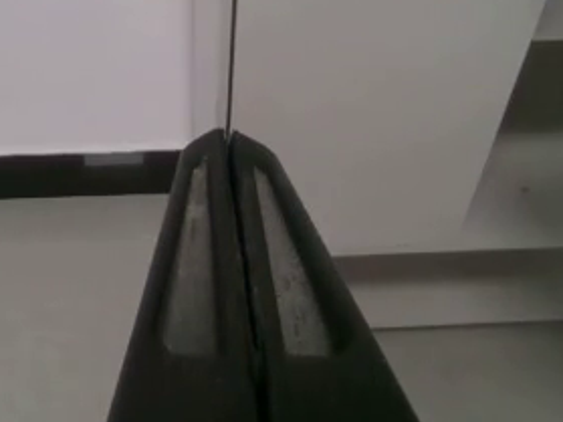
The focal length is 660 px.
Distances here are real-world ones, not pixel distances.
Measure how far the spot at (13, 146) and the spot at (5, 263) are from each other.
Approximately 13.2 cm.
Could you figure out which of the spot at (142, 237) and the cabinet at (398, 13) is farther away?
The spot at (142, 237) is farther.
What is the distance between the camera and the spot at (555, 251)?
77.1 cm or so.
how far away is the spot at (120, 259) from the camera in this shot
Roughly 71.7 cm from the viewpoint.
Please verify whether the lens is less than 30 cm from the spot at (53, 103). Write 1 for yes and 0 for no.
0
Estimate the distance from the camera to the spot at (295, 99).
It's 48.3 cm away.
